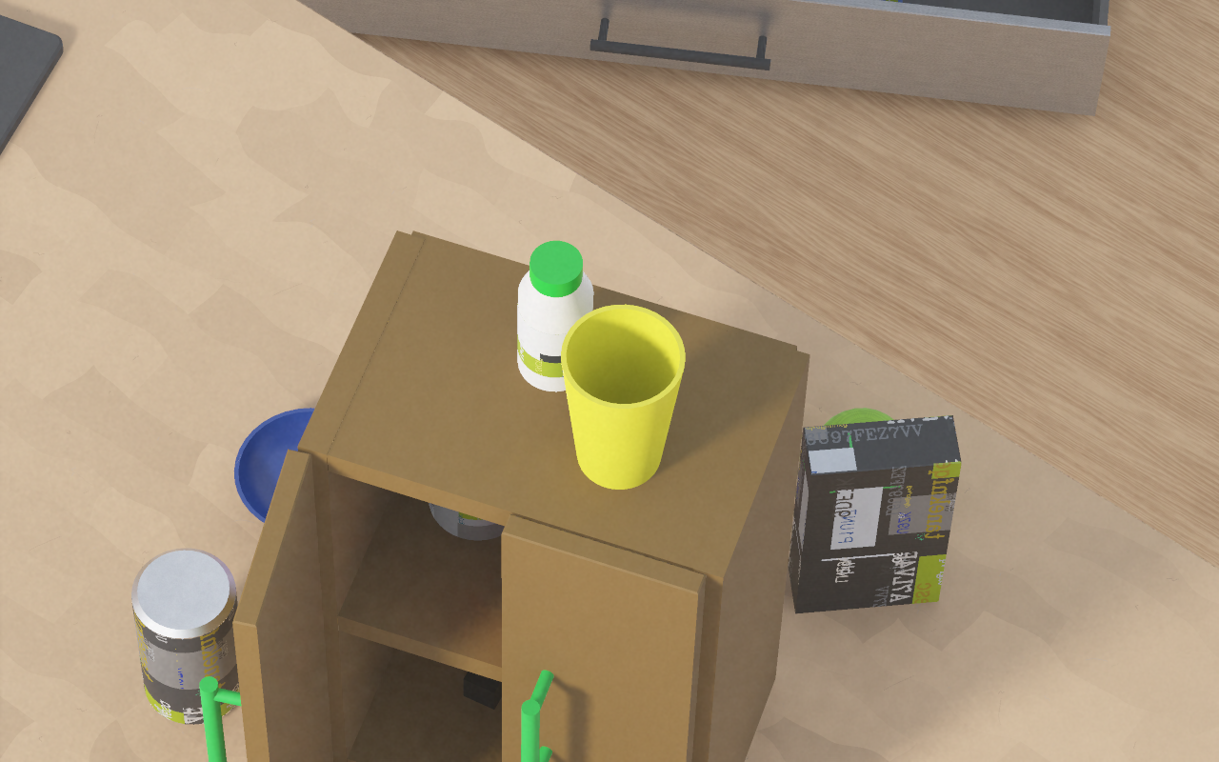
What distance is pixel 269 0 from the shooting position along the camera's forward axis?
3153mm

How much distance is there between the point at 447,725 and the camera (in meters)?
2.812

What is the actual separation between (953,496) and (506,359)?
0.386 metres

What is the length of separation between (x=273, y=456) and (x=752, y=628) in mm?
433

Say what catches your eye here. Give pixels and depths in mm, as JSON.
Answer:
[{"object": "box", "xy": [873, 513], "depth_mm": 2784}, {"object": "can", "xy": [185, 631], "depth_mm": 2728}]

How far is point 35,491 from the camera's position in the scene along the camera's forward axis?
2.923 metres

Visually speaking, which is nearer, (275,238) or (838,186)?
(275,238)

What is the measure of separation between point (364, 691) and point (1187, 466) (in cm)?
131.3

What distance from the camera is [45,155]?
307.4 cm

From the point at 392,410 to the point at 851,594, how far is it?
479 mm

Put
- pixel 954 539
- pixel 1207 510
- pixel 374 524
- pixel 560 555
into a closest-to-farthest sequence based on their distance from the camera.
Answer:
1. pixel 560 555
2. pixel 374 524
3. pixel 954 539
4. pixel 1207 510

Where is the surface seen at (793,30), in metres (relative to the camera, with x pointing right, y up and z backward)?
(0.171, 0.325, -4.042)

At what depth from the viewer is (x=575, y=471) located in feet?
8.152

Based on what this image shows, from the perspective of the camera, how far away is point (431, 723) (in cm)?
281.3

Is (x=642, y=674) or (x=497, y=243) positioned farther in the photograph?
(x=497, y=243)

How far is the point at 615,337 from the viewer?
2443mm

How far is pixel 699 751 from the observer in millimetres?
2626

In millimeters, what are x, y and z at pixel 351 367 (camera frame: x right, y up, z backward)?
(-149, 8, -2520)
